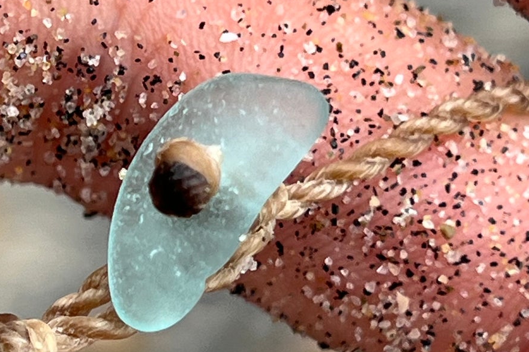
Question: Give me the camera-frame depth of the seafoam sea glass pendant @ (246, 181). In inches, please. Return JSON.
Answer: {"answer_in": 3.6}

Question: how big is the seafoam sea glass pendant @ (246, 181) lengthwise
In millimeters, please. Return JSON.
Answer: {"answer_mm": 15}

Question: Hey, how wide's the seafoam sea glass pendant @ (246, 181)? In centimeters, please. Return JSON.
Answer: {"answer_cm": 0.7}

